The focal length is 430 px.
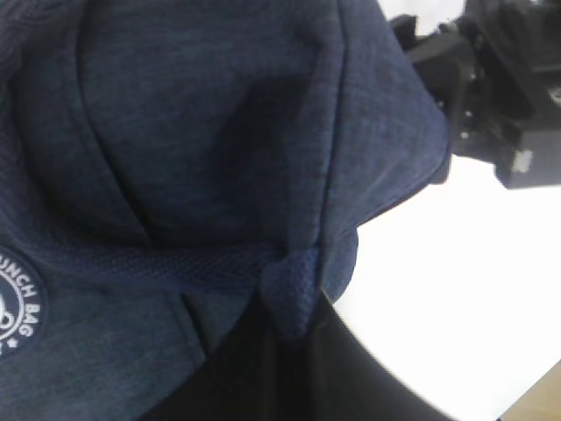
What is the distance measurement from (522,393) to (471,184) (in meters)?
0.198

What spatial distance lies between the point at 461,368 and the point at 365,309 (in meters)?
0.109

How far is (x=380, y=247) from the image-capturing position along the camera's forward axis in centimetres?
36.2

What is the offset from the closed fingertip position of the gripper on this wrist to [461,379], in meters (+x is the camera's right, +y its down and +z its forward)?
(0.155, 0.124, 0.260)

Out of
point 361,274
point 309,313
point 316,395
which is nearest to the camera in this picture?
point 316,395

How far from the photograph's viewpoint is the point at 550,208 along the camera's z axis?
0.429m

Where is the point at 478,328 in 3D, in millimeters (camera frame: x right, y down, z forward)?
(177, 119, 390)

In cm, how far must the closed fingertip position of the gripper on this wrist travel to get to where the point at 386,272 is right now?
26.0

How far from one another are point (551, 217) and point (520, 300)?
0.294 feet

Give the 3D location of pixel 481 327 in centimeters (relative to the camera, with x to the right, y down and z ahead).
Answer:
(18.1, 11.8, 39.2)

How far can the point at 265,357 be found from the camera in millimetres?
80

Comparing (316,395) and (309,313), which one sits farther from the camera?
(309,313)

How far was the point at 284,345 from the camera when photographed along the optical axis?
3.58 inches

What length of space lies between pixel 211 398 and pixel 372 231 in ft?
1.004

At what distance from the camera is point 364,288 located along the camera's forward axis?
1.163ft

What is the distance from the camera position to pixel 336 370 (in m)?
0.075

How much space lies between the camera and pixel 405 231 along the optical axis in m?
0.371

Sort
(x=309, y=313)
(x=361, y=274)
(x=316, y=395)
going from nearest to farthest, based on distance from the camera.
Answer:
(x=316, y=395)
(x=309, y=313)
(x=361, y=274)

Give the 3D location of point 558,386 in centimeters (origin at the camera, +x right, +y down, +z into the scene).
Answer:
(26.8, 18.3, 41.8)

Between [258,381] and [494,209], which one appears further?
[494,209]

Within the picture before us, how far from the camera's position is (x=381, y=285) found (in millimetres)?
361

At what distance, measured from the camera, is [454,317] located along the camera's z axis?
1.257ft

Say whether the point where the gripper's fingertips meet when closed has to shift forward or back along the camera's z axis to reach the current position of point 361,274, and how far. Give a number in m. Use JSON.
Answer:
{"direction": "forward", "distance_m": 0.234}

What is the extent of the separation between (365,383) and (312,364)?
0.010 metres

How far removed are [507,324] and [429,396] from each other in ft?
0.337

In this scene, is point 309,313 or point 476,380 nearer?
point 309,313
